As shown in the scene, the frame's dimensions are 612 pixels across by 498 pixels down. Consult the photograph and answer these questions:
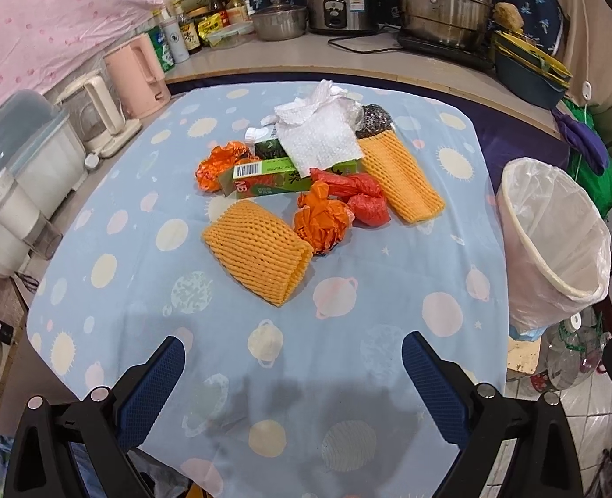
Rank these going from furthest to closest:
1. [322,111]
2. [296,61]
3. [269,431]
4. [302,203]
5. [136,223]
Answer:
[296,61], [136,223], [322,111], [302,203], [269,431]

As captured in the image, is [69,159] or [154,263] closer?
[154,263]

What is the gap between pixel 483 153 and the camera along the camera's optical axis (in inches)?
23.74

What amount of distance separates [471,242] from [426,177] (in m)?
0.11

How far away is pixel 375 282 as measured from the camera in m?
0.26

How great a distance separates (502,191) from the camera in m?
0.29

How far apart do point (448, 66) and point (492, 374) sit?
0.70 m

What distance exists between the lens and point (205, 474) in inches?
6.53

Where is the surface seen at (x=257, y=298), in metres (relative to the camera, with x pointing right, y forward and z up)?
(-0.048, 0.262, -0.049)

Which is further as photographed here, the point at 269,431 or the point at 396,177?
the point at 396,177

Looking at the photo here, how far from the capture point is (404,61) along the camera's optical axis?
0.51 metres

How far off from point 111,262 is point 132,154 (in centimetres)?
26.6

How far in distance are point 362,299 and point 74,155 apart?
662 millimetres

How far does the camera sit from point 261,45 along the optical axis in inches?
26.51

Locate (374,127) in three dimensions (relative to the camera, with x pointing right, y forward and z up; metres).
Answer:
(0.098, 0.347, 0.172)

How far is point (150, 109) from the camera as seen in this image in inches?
23.55

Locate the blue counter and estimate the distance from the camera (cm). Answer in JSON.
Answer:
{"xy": [114, 323], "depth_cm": 25.1}

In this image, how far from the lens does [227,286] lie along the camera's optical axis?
270 mm
